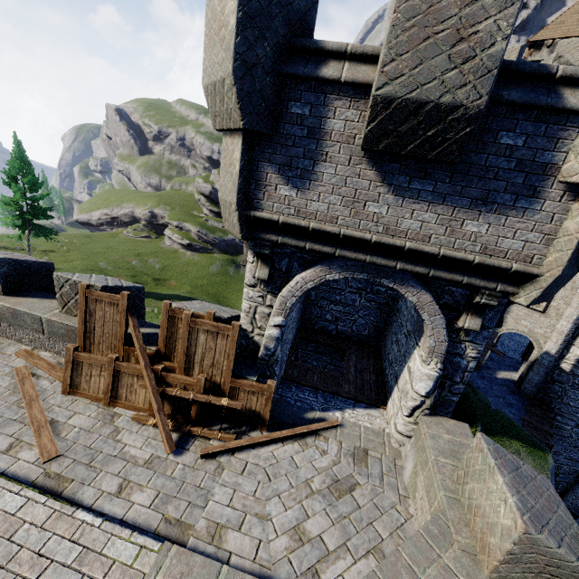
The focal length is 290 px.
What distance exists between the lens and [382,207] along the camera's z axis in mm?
4602

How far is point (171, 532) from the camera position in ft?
14.1

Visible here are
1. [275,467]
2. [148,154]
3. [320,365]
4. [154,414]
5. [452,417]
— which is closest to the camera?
[275,467]

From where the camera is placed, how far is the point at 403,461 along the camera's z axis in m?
5.96

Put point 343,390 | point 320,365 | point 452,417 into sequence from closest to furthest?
point 452,417 → point 343,390 → point 320,365

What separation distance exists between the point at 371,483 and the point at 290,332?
348cm

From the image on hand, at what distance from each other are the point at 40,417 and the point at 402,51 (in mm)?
8412

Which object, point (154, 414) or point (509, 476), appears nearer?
point (509, 476)

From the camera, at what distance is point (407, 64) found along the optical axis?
3520mm

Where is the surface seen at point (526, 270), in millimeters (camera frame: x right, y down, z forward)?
(3595, -294, 4383)

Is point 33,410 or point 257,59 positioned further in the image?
point 33,410

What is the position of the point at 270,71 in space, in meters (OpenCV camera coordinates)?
(-0.28, -3.14, 4.18)

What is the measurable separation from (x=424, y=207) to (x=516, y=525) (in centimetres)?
412

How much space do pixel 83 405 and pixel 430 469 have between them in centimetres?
683

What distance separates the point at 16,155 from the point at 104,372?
3763cm

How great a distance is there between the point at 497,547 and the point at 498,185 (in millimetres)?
4653

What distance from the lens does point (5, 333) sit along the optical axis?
7414mm

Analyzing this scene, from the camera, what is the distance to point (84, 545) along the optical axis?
3.20 metres

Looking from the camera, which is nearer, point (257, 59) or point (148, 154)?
point (257, 59)

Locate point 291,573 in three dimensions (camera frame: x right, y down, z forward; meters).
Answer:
(0.03, 4.00, 4.08)

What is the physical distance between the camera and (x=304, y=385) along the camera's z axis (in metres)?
7.77

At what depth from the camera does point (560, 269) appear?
419cm

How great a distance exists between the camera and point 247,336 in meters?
6.61
